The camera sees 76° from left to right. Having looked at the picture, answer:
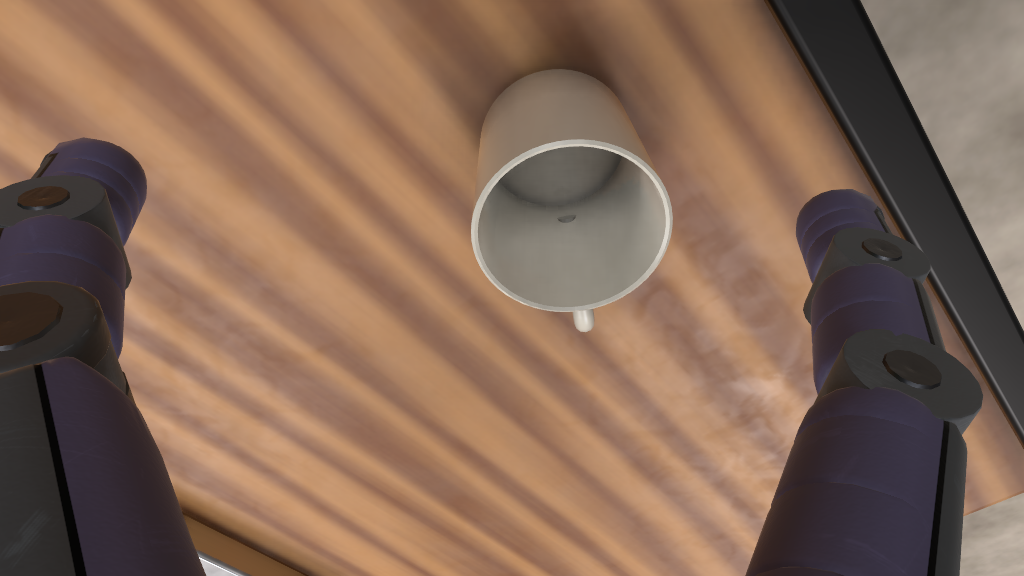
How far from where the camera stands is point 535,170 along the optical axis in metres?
0.380

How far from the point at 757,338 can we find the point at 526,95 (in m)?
0.257

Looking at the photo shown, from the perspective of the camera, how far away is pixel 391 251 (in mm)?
418

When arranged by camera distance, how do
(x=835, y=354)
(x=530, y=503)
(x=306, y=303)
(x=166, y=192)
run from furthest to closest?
(x=530, y=503), (x=306, y=303), (x=166, y=192), (x=835, y=354)

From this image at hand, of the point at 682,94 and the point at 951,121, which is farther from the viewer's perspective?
the point at 951,121

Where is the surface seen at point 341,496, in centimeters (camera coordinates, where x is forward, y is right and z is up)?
(56.6, -14.6, -17.9)

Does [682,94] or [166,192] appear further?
[166,192]

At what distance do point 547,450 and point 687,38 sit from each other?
33.1 centimetres

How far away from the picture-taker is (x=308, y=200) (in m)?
0.395

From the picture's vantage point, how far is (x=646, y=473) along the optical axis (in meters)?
0.557

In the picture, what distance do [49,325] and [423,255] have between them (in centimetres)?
34.1

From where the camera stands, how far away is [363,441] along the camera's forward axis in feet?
1.720

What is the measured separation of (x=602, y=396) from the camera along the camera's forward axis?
0.501 m

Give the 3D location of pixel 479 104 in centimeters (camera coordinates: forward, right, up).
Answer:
(36.2, -1.8, 10.1)

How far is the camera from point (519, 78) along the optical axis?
0.354m

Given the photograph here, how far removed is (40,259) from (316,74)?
283 mm

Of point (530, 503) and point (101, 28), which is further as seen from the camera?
point (530, 503)

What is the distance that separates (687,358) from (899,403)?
0.407 metres

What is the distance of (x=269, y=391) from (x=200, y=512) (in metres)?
0.172

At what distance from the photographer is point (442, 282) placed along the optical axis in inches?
17.05

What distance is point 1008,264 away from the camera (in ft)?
4.610

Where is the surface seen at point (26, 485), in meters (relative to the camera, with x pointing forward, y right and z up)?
(0.062, -0.045, -0.019)

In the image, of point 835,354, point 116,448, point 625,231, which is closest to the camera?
point 116,448
